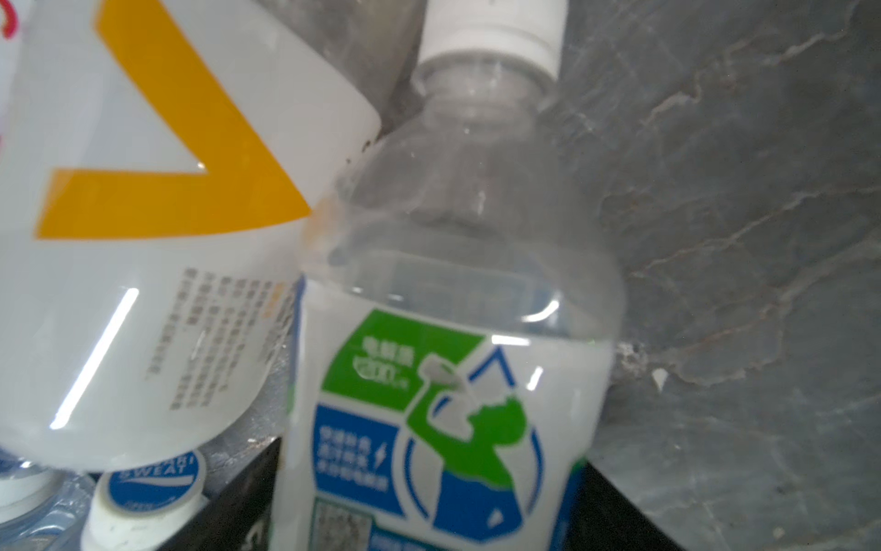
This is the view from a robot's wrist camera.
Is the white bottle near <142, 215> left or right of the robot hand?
left

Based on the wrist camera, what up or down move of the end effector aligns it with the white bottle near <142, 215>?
7.2 centimetres up

